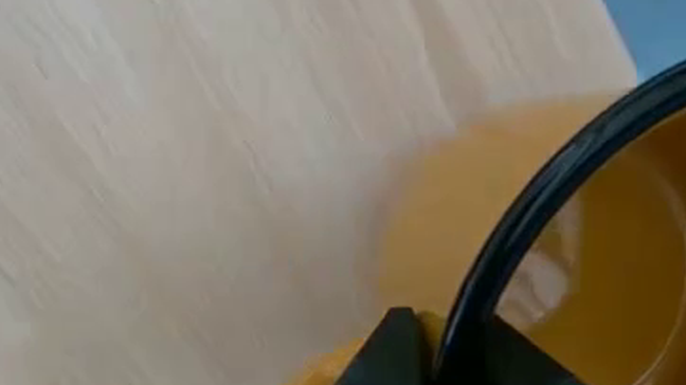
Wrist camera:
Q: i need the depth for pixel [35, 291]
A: 12.0 inches
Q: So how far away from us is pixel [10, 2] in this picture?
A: 11.6 inches
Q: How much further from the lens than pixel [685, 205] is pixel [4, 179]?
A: 5.3 inches
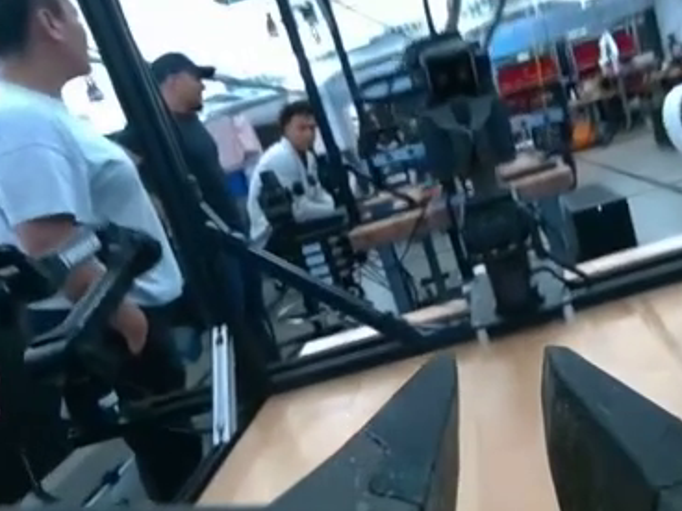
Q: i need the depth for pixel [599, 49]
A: 156.3 inches
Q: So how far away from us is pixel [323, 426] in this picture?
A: 25.8 inches
